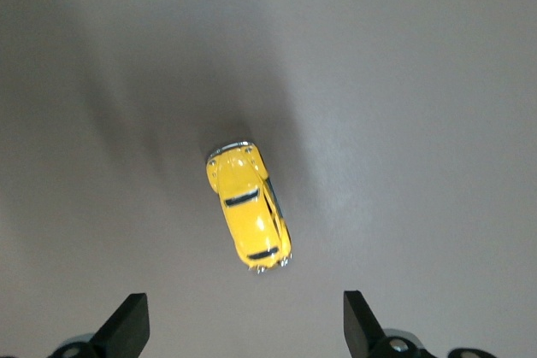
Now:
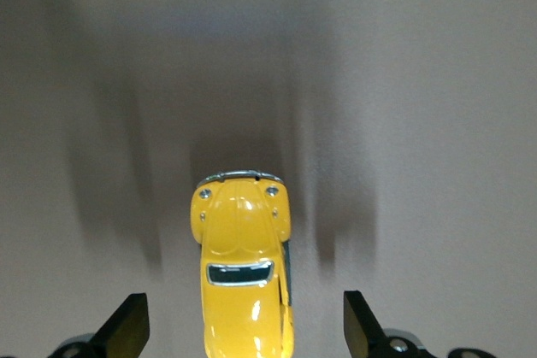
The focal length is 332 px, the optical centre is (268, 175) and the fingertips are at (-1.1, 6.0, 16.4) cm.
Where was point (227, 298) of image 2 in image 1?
[239, 212]
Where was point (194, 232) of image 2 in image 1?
[212, 185]
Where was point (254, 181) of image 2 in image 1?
[238, 148]
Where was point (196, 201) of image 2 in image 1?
[208, 168]
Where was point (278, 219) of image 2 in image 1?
[255, 164]
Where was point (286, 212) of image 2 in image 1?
[260, 159]
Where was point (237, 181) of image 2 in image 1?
[228, 151]
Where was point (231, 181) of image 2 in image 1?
[225, 152]
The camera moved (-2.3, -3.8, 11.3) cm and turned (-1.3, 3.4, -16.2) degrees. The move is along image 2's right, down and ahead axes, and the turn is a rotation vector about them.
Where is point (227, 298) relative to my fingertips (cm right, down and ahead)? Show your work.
In image 1: (239, 212)
Lens distortion: small
Without the rotation = (239, 212) rotated by (1.3, -3.4, 16.2) degrees = (211, 192)
Shift in y = 192 - 298 = -106 px
Pixels from centre = 192 - 175 = 17 px
Depth = (focal length * move down - pixels from centre * move ahead) / shift = (332 * (-3.8) - 17 * 11.3) / (-106) = (-1261.6 - 192.1) / (-106) = -1453.7 / (-106) = 13.7 cm
Right of the camera = (x - centre x) * depth / focal length = (227 - 268) * 13.7 / 332 = -1.7 cm
Down from the camera = (y - centre y) * depth / focal length = (298 - 175) * 13.7 / 332 = 5.1 cm
From the fingertips = (right, down, depth) - fingertips = (-1.7, 5.1, 13.7) - (-1.1, 6.0, 16.4) = (-0.6, -0.9, -2.7) cm
Between the fingers? maybe
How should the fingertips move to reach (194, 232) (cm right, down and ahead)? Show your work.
In image 1: (212, 185)
Lens distortion: small
Without the rotation = (212, 185) rotated by (1.3, -3.4, 16.2) degrees = (192, 159)
Shift in y = 159 - 232 = -73 px
Pixels from centre = 159 - 175 = -16 px
Depth = (focal length * move down - pixels from centre * move ahead) / shift = (332 * (-3.8) - (-16) * 11.3) / (-73) = (-1261.6 - (-180.8)) / (-73) = -1080.8 / (-73) = 14.8 cm
Right of the camera = (x - centre x) * depth / focal length = (194 - 268) * 14.8 / 332 = -3.3 cm
Down from the camera = (y - centre y) * depth / focal length = (232 - 175) * 14.8 / 332 = 2.5 cm
From the fingertips = (right, down, depth) - fingertips = (-3.3, 2.5, 14.8) - (-1.1, 6.0, 16.4) = (-2.2, -3.5, -1.6) cm
Between the fingers? no
